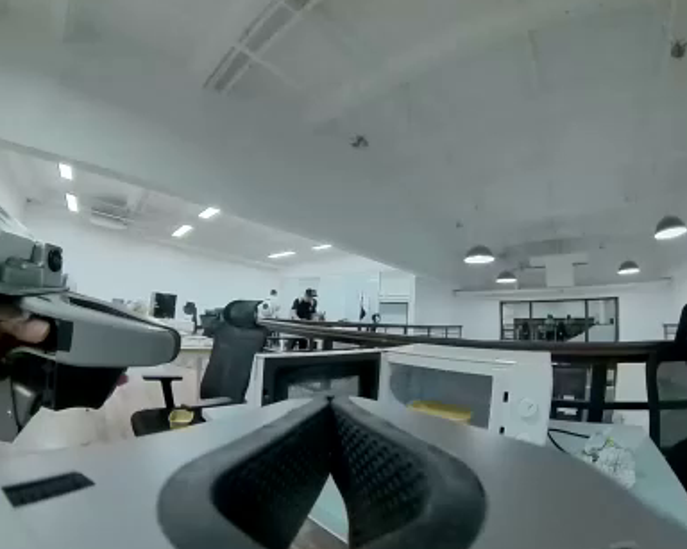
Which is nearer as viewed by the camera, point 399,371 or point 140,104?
point 399,371

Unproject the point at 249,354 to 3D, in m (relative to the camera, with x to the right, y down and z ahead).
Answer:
(-0.511, 0.443, 1.405)

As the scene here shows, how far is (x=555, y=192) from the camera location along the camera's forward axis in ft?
12.114

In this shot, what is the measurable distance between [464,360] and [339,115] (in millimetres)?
3012

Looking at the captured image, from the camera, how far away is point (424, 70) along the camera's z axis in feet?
7.261

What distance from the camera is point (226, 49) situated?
1.870 m

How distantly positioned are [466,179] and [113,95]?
455.0 cm

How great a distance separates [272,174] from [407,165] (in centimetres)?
190.2

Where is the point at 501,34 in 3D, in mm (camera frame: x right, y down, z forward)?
(1447, -2153, 1728)

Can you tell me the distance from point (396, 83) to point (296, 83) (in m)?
1.029

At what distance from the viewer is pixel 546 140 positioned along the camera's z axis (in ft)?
9.316

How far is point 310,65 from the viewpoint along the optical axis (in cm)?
221.1

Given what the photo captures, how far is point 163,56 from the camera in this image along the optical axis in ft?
6.054

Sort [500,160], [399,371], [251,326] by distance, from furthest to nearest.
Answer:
[500,160]
[251,326]
[399,371]

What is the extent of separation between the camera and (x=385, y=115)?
9.333 feet

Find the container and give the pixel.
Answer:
(435, 412)

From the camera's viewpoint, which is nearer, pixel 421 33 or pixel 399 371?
pixel 399 371

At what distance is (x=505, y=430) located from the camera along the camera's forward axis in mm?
488
